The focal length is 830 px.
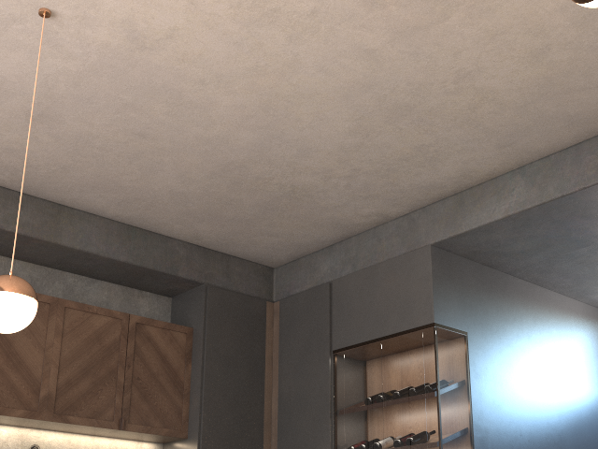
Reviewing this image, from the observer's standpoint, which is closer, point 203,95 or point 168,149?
point 203,95

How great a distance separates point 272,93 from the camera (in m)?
4.53

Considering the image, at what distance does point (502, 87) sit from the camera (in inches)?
176

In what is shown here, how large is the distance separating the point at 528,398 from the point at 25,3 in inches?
167

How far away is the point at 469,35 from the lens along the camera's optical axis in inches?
159

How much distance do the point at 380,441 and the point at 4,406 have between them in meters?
2.51

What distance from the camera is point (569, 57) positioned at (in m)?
4.21

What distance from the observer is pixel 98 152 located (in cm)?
515

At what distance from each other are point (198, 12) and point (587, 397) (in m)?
4.43

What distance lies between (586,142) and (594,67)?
0.76 metres

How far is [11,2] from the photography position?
3.86m

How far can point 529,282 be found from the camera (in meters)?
6.39

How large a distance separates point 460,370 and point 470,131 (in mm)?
1653

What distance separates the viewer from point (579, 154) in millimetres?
4967

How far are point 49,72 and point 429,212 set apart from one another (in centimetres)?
272

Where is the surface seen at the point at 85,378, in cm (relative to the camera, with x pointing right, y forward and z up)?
(-150, 572, -108)

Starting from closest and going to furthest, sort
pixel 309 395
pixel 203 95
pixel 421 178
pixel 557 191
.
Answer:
pixel 203 95 → pixel 557 191 → pixel 421 178 → pixel 309 395

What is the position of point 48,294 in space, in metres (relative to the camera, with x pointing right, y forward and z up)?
(-1.86, 6.11, -0.52)

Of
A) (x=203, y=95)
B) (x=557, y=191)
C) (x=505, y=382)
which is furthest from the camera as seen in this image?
(x=505, y=382)

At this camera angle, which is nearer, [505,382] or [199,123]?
[199,123]

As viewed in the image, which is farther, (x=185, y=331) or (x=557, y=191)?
(x=185, y=331)

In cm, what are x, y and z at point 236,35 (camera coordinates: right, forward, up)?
(-30, 406, 91)

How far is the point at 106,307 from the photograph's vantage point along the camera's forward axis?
6393 mm
